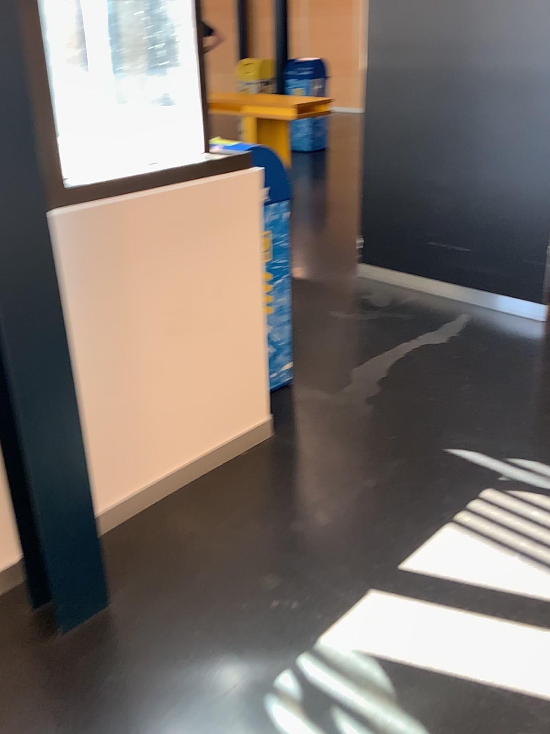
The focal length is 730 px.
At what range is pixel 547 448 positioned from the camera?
2.76m

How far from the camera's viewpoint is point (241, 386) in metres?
2.81

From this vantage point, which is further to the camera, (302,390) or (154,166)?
(302,390)

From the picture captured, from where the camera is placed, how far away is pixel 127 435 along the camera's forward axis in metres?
2.40

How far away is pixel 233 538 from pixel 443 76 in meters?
2.67

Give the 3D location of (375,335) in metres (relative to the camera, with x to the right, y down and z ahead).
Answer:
(0.52, -0.16, 3.78)

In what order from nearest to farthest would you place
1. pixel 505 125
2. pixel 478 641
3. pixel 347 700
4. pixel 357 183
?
pixel 347 700, pixel 478 641, pixel 505 125, pixel 357 183

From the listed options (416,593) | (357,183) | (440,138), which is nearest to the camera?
(416,593)

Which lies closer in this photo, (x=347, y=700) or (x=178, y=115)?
(x=347, y=700)

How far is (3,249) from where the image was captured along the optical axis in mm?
1580

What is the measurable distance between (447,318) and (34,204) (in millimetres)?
2734

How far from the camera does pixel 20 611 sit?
6.84 feet

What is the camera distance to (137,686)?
1857 mm

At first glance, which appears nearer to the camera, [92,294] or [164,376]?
[92,294]

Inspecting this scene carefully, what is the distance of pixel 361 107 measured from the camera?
417cm

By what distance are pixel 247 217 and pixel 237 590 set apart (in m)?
1.28

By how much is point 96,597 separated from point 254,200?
4.80ft

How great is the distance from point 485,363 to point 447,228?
0.96m

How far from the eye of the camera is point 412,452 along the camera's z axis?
9.15 feet

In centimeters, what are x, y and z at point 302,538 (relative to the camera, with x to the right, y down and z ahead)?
(9, 55, 236)

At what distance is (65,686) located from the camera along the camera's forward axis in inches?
73.3

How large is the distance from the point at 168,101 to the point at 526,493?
177 cm

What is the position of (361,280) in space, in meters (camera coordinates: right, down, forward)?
(0.53, -0.53, 4.48)
